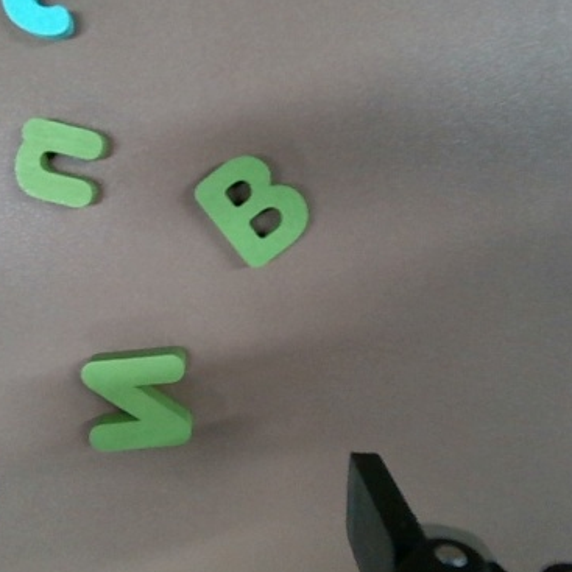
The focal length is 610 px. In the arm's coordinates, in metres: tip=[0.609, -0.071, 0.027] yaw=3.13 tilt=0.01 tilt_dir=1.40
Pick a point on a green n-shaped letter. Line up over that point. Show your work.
Green n-shaped letter: pixel (153, 421)
Where the gripper would land: (176, 444)
Offset right in the picture: about -0.006 m
Offset up in the picture: about 0.008 m
Picture right, in the arm's axes = (cos(yaw), sin(yaw)) = (cos(3.13), sin(3.13)) = (-1.000, 0.012)
Picture up, in the arm's axes = (-sin(yaw), cos(yaw)) = (-0.012, -1.000)
Move = offset right * picture right + offset up * picture up = -0.006 * (-1.000, 0.012) + 0.008 * (-0.012, -1.000) = (0.006, -0.008) m
New position = tip + move = (0.609, -0.071) + (0.006, -0.008) = (0.615, -0.079) m
Distance to move = sqrt(0.006^2 + (-0.008)^2) = 0.010 m
Lined up before the move (within 0.02 m)? 0.010 < 0.02, so yes
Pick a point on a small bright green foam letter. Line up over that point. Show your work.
Small bright green foam letter: pixel (50, 137)
Where the gripper would land: (176, 444)
Offset right in the picture: about -0.034 m
Offset up in the picture: about 0.095 m
Picture right, in the arm's axes = (cos(yaw), sin(yaw)) = (cos(3.13), sin(3.13)) = (-1.000, 0.012)
Picture up, in the arm's axes = (-sin(yaw), cos(yaw)) = (-0.012, -1.000)
Move = offset right * picture right + offset up * picture up = -0.034 * (-1.000, 0.012) + 0.095 * (-0.012, -1.000) = (0.033, -0.095) m
New position = tip + move = (0.609, -0.071) + (0.033, -0.095) = (0.642, -0.166) m
Distance to move = sqrt(0.033^2 + (-0.095)^2) = 0.101 m
Lined up before the move (within 0.02 m)? 0.101 >= 0.02, so no
